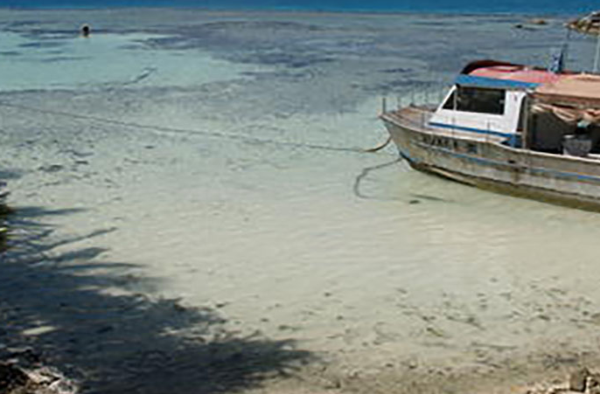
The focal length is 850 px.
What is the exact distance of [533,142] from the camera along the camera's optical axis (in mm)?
15307

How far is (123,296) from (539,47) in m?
39.1

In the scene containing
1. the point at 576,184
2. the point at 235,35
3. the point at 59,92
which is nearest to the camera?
the point at 576,184

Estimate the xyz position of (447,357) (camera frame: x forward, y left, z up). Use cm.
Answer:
(929, -159, -173)

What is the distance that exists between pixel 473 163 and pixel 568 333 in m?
6.06

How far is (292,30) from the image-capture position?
5637 centimetres

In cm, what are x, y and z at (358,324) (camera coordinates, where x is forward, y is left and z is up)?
(1008, -68, -149)

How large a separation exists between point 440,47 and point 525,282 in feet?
115

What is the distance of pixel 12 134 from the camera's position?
20669 mm

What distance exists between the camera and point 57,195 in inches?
601

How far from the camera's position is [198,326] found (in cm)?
1003

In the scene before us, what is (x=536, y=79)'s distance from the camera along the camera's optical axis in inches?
614

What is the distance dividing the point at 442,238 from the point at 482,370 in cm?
460

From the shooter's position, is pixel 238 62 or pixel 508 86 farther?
pixel 238 62

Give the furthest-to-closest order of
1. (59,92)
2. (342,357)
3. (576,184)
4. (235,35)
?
1. (235,35)
2. (59,92)
3. (576,184)
4. (342,357)

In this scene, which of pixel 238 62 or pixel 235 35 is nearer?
pixel 238 62

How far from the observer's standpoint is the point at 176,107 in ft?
81.4

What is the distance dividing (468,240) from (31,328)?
22.1 ft

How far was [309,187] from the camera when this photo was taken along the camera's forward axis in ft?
52.6

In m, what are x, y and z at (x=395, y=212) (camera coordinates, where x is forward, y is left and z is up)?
(14.64, -1.64, -0.27)

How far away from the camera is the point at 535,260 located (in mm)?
12484

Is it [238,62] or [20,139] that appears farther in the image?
[238,62]

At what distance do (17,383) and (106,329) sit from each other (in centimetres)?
304
